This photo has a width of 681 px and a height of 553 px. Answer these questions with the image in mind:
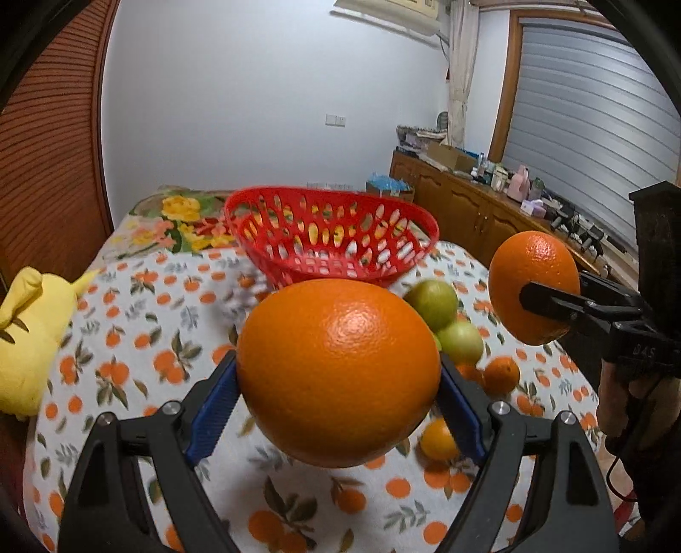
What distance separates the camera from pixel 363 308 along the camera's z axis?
0.301 feet

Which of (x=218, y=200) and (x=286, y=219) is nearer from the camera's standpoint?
(x=286, y=219)

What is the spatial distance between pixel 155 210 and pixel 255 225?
99.2cm

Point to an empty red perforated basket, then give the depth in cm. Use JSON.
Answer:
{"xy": [298, 255], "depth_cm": 38.5}

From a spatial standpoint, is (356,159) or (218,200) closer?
(218,200)

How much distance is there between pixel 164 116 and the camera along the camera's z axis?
4.367 feet

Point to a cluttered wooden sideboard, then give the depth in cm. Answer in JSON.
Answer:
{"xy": [460, 209], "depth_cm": 151.6}

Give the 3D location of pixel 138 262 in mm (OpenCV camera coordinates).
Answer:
(-311, -31, 318)

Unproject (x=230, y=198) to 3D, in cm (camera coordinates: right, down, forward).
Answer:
(-12.6, -9.9, 27.8)

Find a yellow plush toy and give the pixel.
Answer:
(30, 336)

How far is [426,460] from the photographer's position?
0.168 m

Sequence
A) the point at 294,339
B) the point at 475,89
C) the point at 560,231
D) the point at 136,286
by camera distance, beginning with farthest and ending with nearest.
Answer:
the point at 475,89 → the point at 560,231 → the point at 136,286 → the point at 294,339

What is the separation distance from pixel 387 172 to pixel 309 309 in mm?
2459

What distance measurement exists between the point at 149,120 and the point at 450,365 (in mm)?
2285

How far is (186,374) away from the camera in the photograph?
0.201 meters

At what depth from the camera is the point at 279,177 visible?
2013 mm

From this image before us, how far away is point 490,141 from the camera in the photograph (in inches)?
61.05

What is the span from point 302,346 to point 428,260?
397 millimetres

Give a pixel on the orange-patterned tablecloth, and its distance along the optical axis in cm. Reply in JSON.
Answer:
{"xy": [141, 323], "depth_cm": 23.3}

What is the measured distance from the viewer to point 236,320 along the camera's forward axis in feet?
0.879

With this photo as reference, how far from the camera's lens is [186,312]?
0.263 meters
